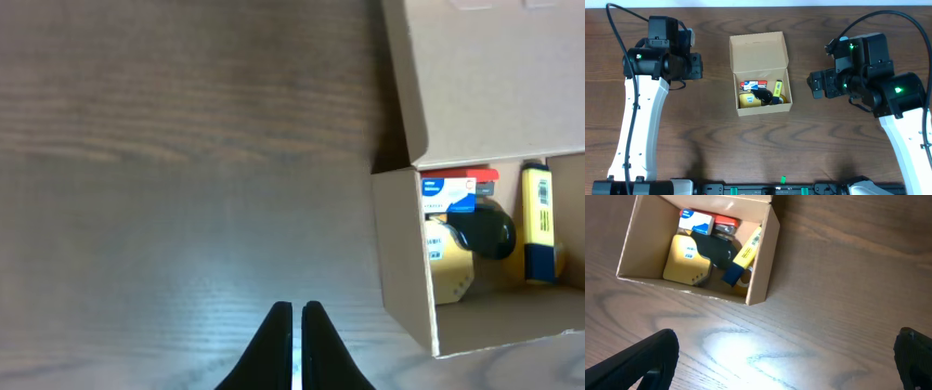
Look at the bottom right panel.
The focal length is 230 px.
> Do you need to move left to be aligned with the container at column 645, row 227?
yep
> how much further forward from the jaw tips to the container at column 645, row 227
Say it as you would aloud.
twenty-six centimetres
